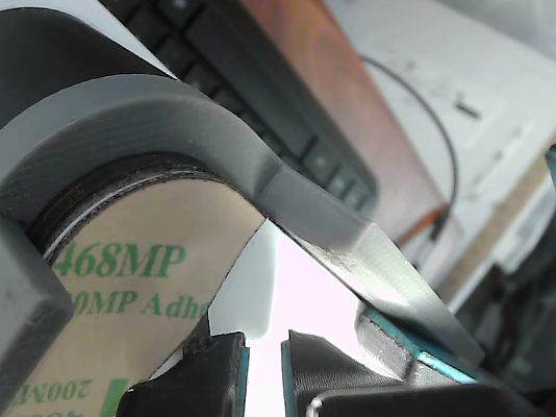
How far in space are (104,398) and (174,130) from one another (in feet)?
0.149

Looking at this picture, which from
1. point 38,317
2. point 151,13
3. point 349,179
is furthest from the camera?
point 349,179

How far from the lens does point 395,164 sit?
2.577 ft

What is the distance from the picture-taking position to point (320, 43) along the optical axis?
1.989ft

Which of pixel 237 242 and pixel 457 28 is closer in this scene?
pixel 237 242

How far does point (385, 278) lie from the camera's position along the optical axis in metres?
0.123

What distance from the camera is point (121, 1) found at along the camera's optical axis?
43.5cm

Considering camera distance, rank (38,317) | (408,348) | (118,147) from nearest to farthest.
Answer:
(38,317) < (118,147) < (408,348)

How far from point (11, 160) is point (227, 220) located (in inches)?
1.43

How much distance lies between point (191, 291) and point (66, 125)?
0.036m

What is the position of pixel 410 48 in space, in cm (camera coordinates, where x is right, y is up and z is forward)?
(33.3, 40.6, 175.8)

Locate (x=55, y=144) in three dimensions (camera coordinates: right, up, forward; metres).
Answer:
(-0.030, 0.009, 0.091)

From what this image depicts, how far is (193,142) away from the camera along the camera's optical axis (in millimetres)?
109

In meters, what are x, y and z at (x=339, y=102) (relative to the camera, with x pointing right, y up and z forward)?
(0.057, 0.098, 0.662)

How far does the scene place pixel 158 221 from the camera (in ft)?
0.332

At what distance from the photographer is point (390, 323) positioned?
145 mm

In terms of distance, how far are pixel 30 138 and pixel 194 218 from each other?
2.8cm

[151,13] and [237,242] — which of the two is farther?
[151,13]

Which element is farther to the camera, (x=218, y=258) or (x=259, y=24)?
(x=259, y=24)

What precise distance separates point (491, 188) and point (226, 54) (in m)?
1.102

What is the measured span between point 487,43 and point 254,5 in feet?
4.410

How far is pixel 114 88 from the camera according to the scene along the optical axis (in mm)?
99

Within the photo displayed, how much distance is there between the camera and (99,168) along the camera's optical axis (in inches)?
3.89
